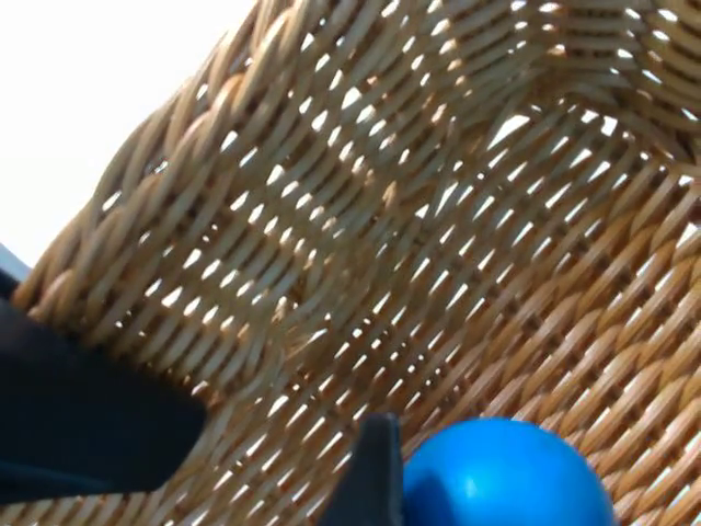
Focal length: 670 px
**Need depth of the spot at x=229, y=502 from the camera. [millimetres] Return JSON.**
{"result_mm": 193}

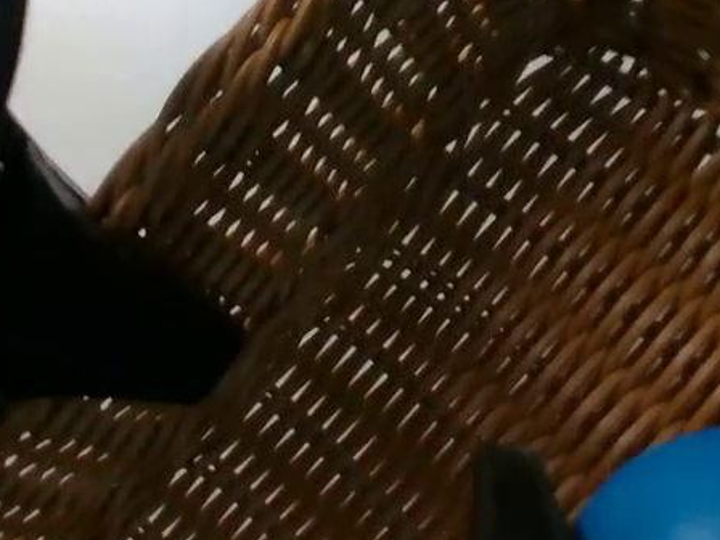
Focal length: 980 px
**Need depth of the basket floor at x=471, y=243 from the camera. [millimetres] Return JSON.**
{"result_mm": 279}

